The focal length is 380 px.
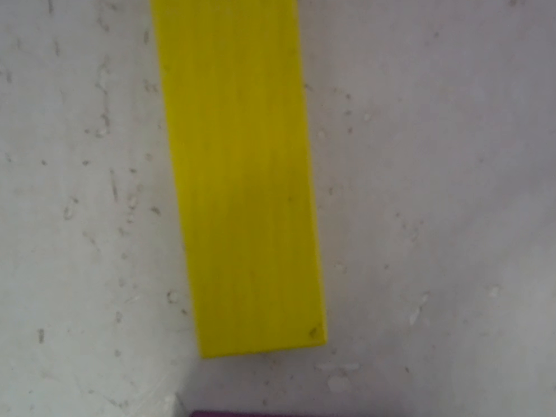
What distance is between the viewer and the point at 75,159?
0.095 metres

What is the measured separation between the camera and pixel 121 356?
98mm

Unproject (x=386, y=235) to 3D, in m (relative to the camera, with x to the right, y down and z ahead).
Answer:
(0.028, 0.007, 0.095)

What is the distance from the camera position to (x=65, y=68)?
0.093 meters

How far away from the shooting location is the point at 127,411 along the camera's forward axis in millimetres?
99

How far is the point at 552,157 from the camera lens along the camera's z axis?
0.092 m

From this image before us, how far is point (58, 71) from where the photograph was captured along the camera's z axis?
93mm

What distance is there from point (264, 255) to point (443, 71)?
0.060m

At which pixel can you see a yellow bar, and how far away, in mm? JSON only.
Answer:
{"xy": [239, 139], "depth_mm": 81}

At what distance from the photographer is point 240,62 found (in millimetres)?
80

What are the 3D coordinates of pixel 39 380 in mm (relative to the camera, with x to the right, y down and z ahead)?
(-62, 42, 98)

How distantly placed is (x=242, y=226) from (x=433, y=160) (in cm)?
5.0

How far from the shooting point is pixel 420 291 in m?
0.095

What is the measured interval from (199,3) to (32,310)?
8.0 cm

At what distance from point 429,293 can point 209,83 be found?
71mm
